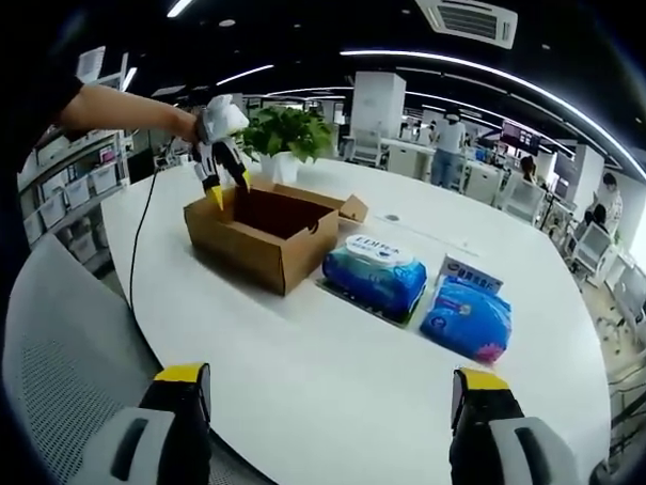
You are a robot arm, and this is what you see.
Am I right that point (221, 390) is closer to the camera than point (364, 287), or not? Yep
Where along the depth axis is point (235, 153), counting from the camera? About 39.8cm
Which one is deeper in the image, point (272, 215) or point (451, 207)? Point (451, 207)
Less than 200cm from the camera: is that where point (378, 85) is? Nope
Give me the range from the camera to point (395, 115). About 478.9cm
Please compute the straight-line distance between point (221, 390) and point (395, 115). About 599.2cm
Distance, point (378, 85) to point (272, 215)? About 572.5cm
